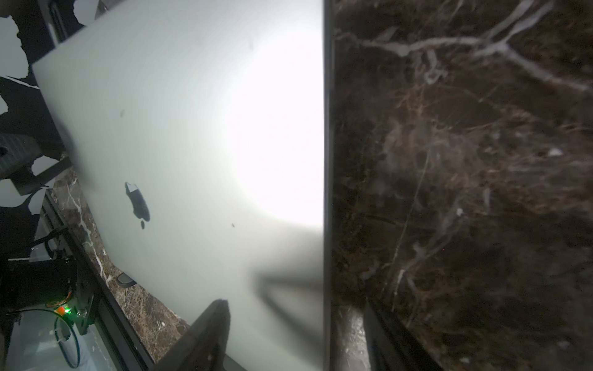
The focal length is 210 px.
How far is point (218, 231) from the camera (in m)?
0.11
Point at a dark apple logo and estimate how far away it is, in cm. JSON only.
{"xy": [137, 202], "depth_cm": 16.0}
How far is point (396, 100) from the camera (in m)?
0.13
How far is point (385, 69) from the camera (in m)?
0.14
